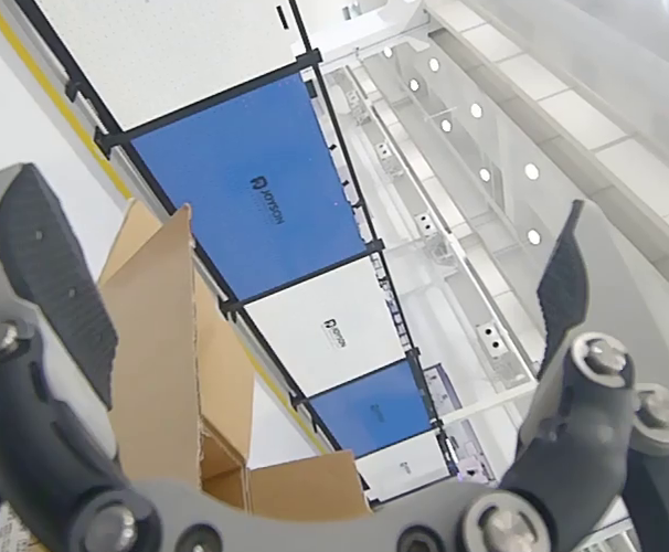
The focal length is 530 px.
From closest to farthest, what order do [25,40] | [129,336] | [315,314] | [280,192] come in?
[129,336], [25,40], [280,192], [315,314]

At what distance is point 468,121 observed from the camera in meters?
8.475

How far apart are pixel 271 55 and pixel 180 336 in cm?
239.2

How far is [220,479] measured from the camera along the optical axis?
61.7cm

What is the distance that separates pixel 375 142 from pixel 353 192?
5.482 metres

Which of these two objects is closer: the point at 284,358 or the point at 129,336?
the point at 129,336

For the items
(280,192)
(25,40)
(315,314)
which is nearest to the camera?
(25,40)

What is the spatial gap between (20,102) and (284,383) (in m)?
3.090

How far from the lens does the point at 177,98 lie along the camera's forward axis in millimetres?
2443

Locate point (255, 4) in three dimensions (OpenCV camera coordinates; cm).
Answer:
(-35.3, -122.1, 221.2)

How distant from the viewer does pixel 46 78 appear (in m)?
2.124

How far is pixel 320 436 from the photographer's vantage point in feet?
17.028

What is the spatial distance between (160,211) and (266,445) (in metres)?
1.670

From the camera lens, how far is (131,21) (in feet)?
6.941

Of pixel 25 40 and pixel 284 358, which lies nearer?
pixel 25 40

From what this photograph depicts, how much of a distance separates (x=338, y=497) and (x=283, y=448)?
3491mm

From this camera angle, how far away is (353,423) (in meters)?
5.170

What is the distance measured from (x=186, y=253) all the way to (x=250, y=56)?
2326mm

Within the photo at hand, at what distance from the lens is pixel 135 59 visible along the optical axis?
7.358 ft

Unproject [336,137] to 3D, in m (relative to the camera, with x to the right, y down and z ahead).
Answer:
(0.016, -0.766, 2.867)

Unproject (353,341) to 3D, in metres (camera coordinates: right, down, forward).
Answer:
(0.153, 0.498, 4.265)

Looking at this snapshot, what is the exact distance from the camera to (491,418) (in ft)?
22.621
